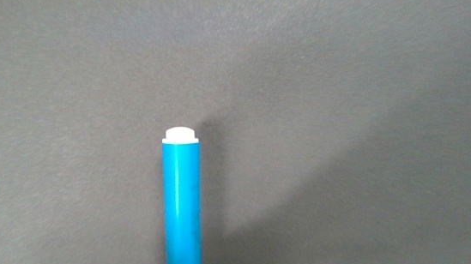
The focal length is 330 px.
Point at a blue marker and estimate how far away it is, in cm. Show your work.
Position in the image: (181, 214)
Edge pixels: (166, 256), (201, 256)
Apparent size = 201 - 166 = 35 px
True size ≈ 1.5 cm
Distance = focal length * true size / apparent size = 330 * 1.5 / 35 = 14.1 cm
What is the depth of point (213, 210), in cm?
16.9
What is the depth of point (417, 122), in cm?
16.1
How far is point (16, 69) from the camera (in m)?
0.159
